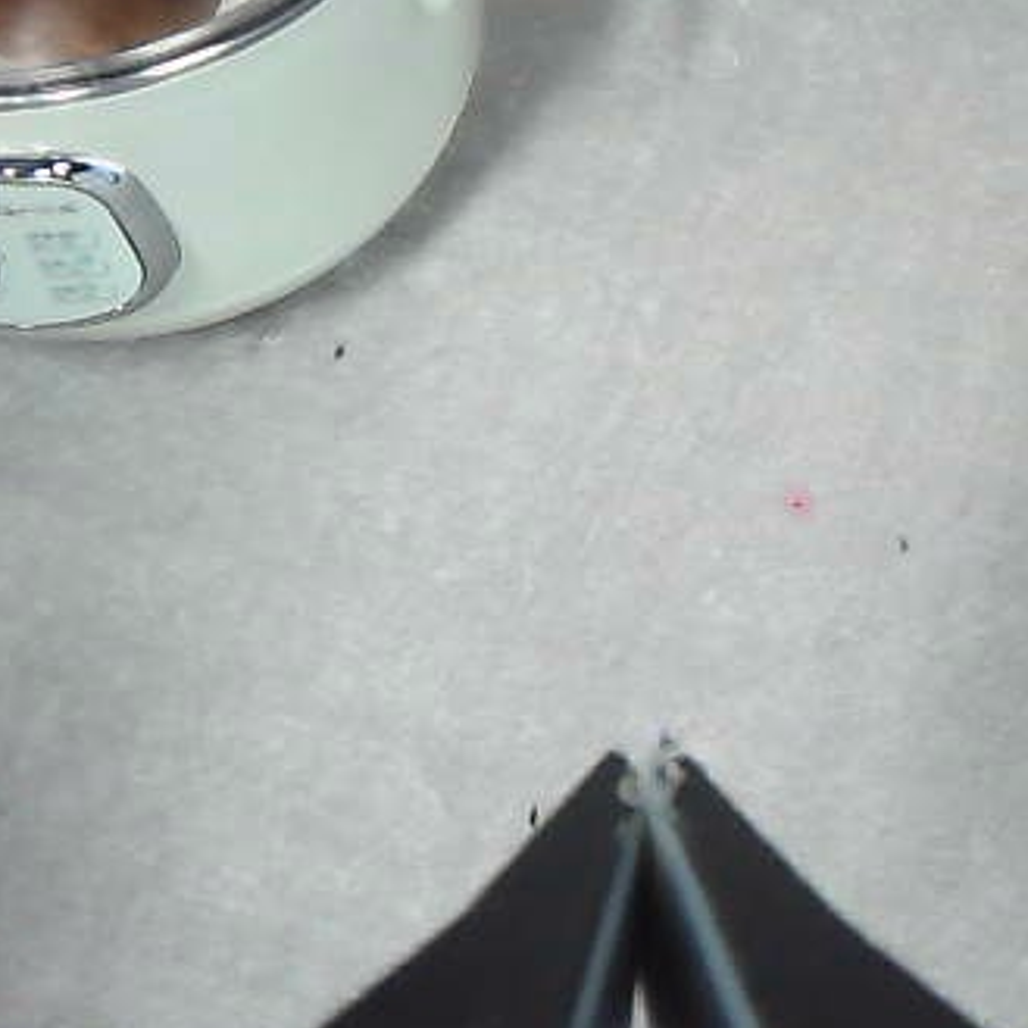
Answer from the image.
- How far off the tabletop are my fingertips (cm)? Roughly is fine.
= 29
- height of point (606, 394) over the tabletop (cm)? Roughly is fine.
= 0
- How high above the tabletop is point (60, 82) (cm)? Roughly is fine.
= 13
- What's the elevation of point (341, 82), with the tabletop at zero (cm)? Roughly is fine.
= 10
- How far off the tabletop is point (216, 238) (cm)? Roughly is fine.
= 7
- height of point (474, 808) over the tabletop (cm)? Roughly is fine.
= 0
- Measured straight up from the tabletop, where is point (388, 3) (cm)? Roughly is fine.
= 11
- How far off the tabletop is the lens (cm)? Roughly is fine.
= 43
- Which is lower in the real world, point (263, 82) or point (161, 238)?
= point (161, 238)
